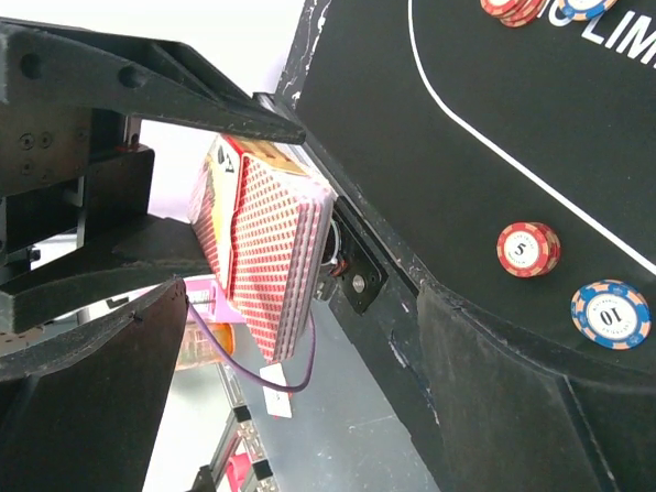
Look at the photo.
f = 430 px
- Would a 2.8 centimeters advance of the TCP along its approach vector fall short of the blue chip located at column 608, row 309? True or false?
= true
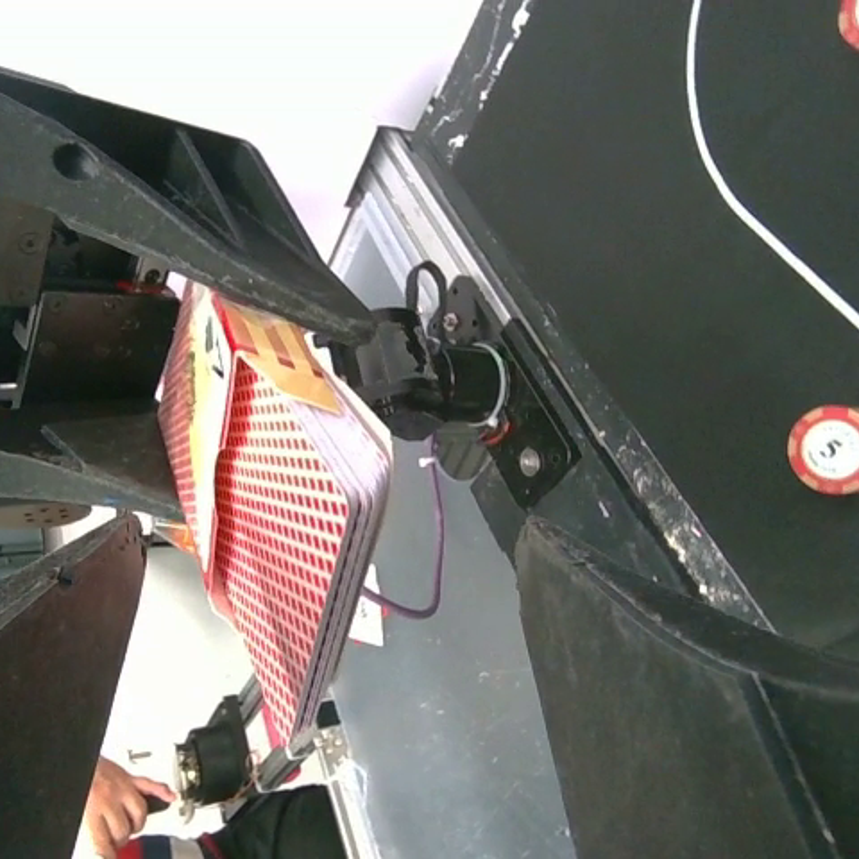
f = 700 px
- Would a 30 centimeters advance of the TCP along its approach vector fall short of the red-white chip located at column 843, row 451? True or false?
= false
